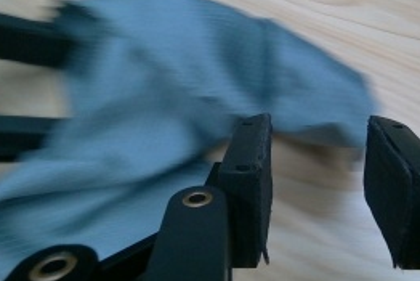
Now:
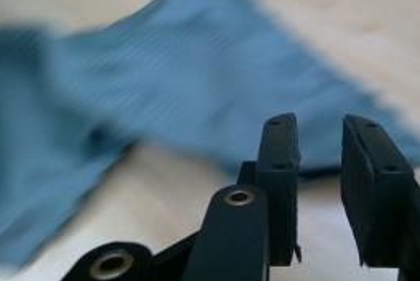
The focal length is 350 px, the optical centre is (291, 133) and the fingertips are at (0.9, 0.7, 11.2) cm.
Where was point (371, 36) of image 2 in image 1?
[351, 9]
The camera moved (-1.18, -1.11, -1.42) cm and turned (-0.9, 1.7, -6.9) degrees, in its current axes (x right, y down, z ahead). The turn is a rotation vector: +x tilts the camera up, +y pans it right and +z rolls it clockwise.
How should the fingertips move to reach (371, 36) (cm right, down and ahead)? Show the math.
In image 1: (351, 9)
Lens distortion: small
Without the rotation = (351, 9) rotated by (0.9, -1.7, 6.9) degrees = (355, 11)
Disparity in y = 11 - 36 = -25 px
Pixels from centre = 11 - 133 = -122 px
Depth = (focal length × move down - pixels from centre × move ahead) / disparity = (350 × (-1.11) - (-122) × (-1.42)) / (-25) = (-388.5 - 173.24) / (-25) = -561.74 / (-25) = 22.5 cm
Right of the camera = (x - centre x) × depth / focal length = (371 - 291) × 22.5 / 350 = 5.1 cm
Down from the camera = (y - centre y) × depth / focal length = (36 - 133) × 22.5 / 350 = -6.2 cm
From the fingertips = (right, down, depth) - fingertips = (5.1, -6.2, 22.5) - (0.9, 0.7, 11.2) = (4.2, -6.9, 11.3) cm
Between the fingers? no
